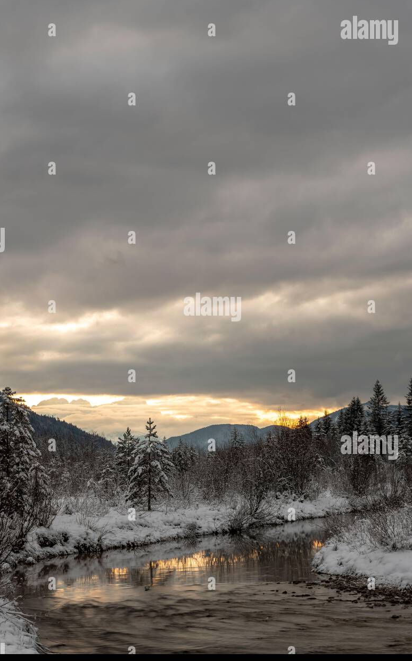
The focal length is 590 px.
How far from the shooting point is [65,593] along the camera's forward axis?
70.0ft

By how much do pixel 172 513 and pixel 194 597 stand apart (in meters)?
23.3

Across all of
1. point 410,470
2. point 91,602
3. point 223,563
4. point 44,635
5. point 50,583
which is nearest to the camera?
point 44,635

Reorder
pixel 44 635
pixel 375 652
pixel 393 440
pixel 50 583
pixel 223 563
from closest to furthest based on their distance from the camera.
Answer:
pixel 375 652 → pixel 44 635 → pixel 50 583 → pixel 223 563 → pixel 393 440

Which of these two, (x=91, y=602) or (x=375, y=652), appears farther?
(x=91, y=602)

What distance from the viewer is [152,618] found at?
17317mm

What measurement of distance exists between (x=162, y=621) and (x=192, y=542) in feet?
68.4

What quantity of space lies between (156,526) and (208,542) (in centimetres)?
405

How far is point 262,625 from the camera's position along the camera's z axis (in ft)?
52.4

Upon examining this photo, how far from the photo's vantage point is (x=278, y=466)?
2357 inches

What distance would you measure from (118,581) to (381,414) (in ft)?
201

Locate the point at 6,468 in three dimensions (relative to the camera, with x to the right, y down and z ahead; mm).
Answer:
(-10520, 7314, 31404)

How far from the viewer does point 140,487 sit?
43.9 m

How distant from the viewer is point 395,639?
13.7 meters

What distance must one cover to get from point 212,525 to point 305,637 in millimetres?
28768

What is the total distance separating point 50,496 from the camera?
1326 inches

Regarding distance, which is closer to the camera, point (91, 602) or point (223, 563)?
point (91, 602)

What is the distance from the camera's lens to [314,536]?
123 feet

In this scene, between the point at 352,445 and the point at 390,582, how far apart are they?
6043 cm

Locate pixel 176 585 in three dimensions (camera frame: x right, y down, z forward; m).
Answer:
(-1.12, 9.74, 22.59)

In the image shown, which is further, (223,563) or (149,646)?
(223,563)

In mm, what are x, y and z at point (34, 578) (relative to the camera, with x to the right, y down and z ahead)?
(-7124, 10327, 24669)

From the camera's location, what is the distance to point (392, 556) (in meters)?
21.7
